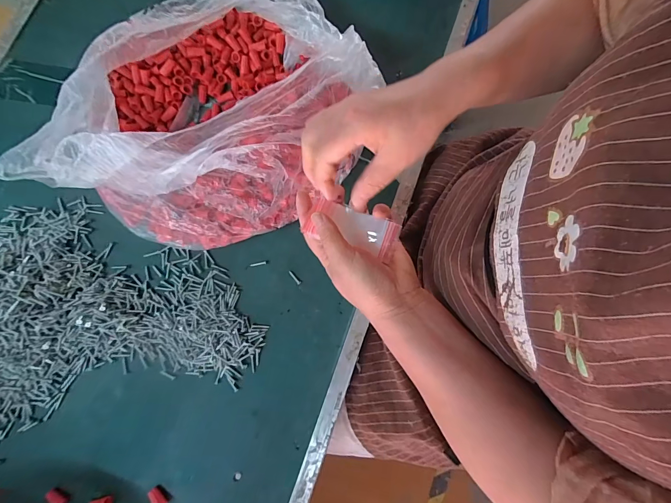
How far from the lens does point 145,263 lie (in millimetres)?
443

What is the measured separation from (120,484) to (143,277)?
0.228 meters

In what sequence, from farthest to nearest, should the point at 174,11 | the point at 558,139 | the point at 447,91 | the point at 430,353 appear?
the point at 174,11 → the point at 430,353 → the point at 447,91 → the point at 558,139

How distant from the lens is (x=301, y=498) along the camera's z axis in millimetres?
391

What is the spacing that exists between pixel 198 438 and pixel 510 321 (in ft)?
1.197

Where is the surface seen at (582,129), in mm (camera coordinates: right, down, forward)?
(143, -70, 183)

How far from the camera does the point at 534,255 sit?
216 mm

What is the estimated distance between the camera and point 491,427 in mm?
264

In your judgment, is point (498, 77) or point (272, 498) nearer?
point (498, 77)

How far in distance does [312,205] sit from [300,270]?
108 millimetres

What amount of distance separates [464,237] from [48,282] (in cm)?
46.9

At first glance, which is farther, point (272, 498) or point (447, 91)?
point (272, 498)

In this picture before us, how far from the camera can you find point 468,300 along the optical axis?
0.967 feet

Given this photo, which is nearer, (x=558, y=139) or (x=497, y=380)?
(x=558, y=139)

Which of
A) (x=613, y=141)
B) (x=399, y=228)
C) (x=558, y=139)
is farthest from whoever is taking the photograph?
(x=399, y=228)

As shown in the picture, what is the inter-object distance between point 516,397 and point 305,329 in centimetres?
23.3

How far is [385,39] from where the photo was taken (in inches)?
18.55

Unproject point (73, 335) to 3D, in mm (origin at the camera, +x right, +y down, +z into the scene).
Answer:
(-294, 94, 417)

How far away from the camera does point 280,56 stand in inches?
17.54

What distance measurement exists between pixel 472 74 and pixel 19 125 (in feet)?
1.889

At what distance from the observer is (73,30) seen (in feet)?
1.642

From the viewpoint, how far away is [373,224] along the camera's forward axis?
335 mm

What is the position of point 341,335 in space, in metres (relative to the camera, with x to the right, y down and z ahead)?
(0.010, 0.100, 0.415)
